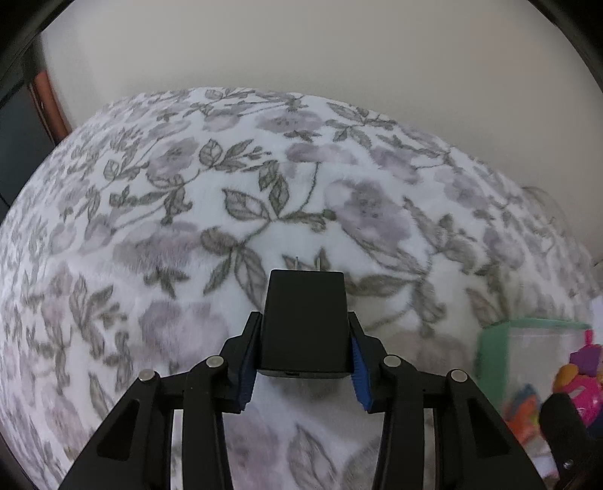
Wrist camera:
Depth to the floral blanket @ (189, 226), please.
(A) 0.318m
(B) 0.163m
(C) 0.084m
(B) 0.163m
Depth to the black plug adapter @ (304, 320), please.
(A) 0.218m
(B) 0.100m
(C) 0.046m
(B) 0.100m
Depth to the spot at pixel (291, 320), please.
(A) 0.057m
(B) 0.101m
(B) 0.101m
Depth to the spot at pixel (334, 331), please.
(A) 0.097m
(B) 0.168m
(A) 0.097m
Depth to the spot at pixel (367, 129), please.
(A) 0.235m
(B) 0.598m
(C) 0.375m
(A) 0.235m
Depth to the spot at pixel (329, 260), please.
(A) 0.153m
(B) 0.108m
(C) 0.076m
(A) 0.153m
